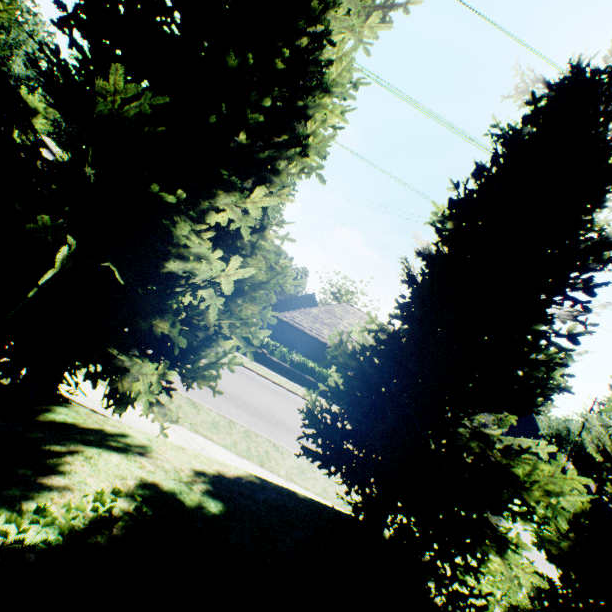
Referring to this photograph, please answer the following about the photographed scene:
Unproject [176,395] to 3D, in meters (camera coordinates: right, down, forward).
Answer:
(-3.73, 2.57, 9.17)

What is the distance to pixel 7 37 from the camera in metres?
46.5

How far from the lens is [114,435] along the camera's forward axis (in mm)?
4583

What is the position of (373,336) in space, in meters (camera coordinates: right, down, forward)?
(1.26, 0.57, 6.03)

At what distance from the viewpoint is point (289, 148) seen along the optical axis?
4689 mm

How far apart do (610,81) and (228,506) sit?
314 inches

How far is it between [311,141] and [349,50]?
1371mm

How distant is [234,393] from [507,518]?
9.67 m

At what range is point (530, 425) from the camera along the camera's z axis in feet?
204

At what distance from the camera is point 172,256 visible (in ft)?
13.0

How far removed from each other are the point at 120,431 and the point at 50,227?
3.39 m

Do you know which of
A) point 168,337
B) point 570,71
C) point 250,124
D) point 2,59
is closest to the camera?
point 250,124

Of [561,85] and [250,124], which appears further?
[561,85]

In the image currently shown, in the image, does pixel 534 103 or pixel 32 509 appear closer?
pixel 32 509

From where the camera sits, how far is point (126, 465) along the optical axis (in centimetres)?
401

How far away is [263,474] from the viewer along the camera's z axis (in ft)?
24.7

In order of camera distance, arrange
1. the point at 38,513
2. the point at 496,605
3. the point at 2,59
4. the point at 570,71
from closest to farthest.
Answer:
the point at 38,513 → the point at 496,605 → the point at 570,71 → the point at 2,59

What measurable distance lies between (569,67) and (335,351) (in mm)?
6138

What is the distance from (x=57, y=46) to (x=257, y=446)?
353 inches

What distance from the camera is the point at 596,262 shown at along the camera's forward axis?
470cm

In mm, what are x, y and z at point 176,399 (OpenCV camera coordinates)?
(-3623, 2605, 8908)

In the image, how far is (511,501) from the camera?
3.90m

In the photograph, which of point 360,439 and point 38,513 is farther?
point 360,439
